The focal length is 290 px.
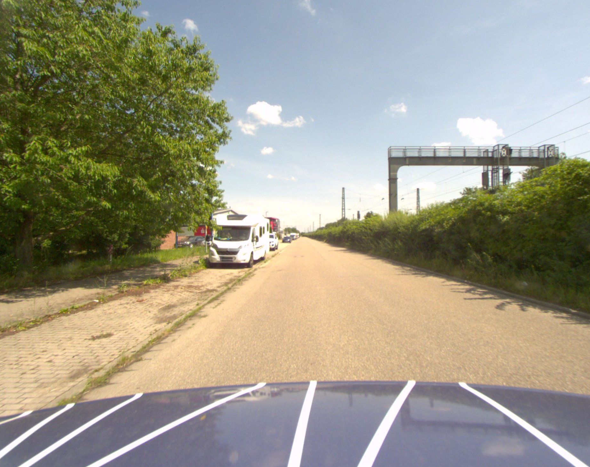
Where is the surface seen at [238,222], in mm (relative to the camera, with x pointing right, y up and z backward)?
(-2835, 575, -15335)

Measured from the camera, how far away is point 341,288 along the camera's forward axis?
879 centimetres

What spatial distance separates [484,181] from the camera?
89.5ft

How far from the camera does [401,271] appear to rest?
12.1m

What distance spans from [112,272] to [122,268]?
1332mm

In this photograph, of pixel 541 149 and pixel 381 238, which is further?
pixel 541 149

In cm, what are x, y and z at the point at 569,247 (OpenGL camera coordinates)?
(612, -32, -605)

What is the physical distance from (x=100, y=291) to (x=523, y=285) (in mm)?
11289

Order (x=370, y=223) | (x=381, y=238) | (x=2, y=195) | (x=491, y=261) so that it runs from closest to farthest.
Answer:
(x=2, y=195) < (x=491, y=261) < (x=381, y=238) < (x=370, y=223)

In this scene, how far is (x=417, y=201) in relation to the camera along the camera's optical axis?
57.7 metres

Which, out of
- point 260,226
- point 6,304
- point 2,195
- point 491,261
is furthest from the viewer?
point 260,226

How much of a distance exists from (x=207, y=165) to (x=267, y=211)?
5322 centimetres

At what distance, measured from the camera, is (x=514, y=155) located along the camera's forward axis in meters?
25.9

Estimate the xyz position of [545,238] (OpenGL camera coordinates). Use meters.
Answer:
(5.96, -0.13, -6.50)

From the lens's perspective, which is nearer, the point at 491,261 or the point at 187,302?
the point at 187,302

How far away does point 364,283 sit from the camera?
9.58 m

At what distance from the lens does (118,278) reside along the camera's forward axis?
1101cm

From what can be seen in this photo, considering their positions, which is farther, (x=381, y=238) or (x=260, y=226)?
(x=381, y=238)

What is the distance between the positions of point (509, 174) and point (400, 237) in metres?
15.7

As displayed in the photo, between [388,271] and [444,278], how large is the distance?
305cm

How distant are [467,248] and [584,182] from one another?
409 centimetres

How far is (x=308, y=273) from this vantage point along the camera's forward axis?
12716mm

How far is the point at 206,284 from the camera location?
1038 cm
